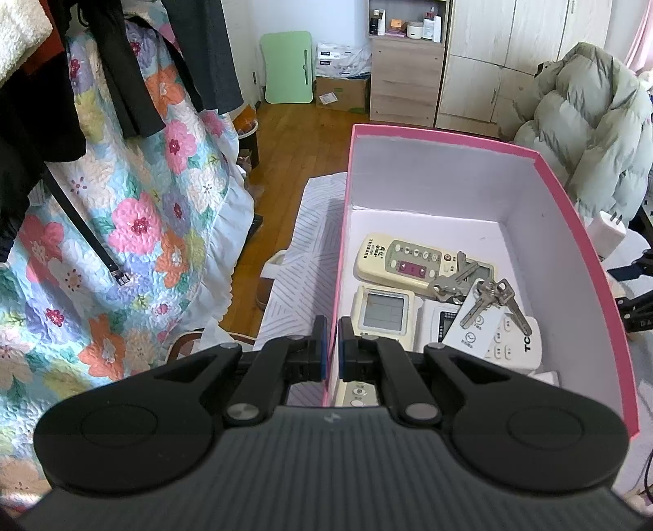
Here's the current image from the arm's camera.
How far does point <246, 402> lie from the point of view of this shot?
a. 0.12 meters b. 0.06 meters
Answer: b.
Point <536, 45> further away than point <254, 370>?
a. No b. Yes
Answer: b.
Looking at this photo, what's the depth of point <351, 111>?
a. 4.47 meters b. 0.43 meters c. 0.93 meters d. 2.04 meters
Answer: d.
